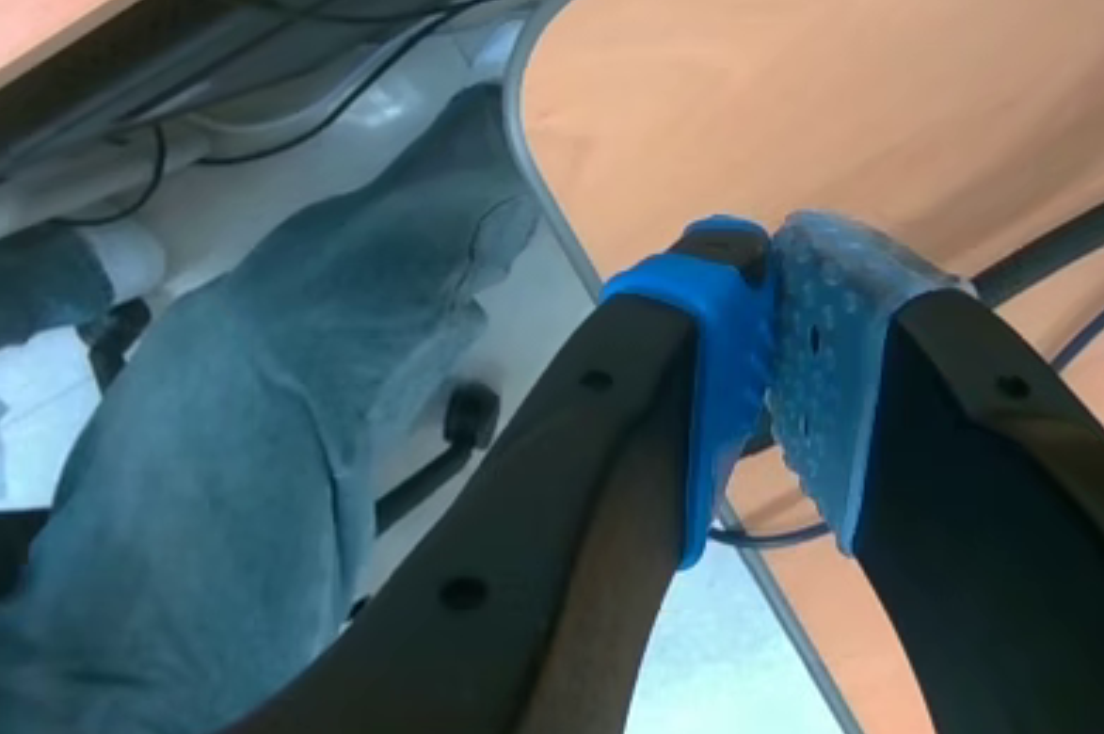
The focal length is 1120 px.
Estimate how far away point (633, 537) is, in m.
0.090
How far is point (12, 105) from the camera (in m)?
0.619
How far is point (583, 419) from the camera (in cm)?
8.7
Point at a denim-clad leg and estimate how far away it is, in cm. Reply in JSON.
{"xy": [199, 554], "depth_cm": 69.9}
